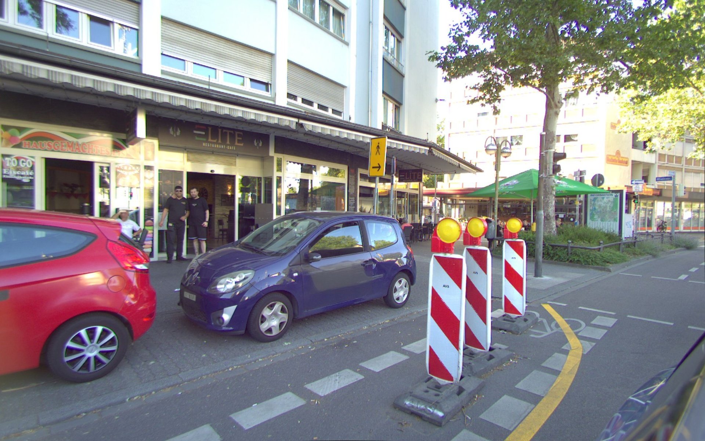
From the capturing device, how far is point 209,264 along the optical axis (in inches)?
173

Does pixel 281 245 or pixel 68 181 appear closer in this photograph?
pixel 281 245

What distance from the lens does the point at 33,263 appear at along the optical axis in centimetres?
296

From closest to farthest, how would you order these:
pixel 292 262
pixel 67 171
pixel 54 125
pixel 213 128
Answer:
pixel 292 262, pixel 54 125, pixel 213 128, pixel 67 171

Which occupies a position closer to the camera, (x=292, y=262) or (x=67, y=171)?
(x=292, y=262)

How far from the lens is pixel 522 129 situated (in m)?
31.7

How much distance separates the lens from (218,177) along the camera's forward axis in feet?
53.1

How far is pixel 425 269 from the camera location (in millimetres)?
9209

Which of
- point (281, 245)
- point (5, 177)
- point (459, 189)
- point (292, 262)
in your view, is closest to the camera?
point (292, 262)

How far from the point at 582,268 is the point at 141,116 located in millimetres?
11254

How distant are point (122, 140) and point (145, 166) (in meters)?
0.72

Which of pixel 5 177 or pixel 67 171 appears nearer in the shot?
pixel 5 177

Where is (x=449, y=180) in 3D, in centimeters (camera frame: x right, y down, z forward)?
(972, -331, 3490)

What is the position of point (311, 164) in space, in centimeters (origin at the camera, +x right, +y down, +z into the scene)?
(-125, -173, 1262)

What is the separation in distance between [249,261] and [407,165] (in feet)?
49.6

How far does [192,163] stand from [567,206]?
3002cm

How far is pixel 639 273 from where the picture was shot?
9.14 m

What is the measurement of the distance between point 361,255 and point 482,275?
4738 mm

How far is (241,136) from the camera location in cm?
1014

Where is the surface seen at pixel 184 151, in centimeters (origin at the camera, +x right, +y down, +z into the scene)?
(-440, -167, 983)

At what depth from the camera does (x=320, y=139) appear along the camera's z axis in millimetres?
11722

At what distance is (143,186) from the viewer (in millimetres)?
8555

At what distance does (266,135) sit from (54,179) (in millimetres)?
7153
